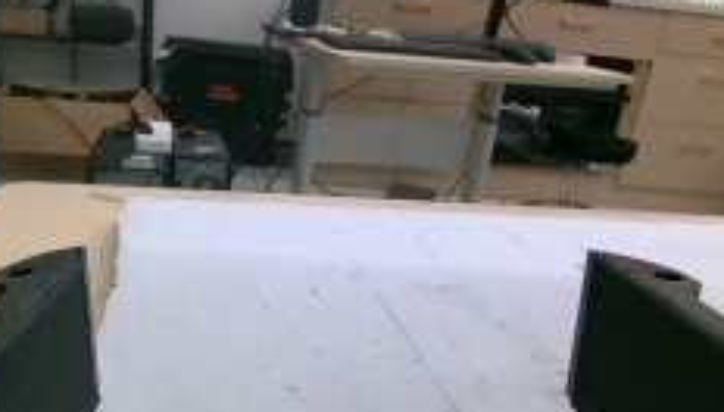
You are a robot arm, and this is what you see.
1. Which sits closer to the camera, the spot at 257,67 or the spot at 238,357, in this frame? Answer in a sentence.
Between the spot at 257,67 and the spot at 238,357, the lens is nearest to the spot at 238,357.
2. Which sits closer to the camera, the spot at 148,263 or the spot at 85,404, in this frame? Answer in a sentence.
Between the spot at 148,263 and the spot at 85,404, the lens is nearest to the spot at 85,404.
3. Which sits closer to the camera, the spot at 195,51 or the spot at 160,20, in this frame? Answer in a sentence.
Between the spot at 195,51 and the spot at 160,20, the lens is nearest to the spot at 195,51.
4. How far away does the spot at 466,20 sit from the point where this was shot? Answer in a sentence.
The depth of the spot at 466,20 is 2.2 m.
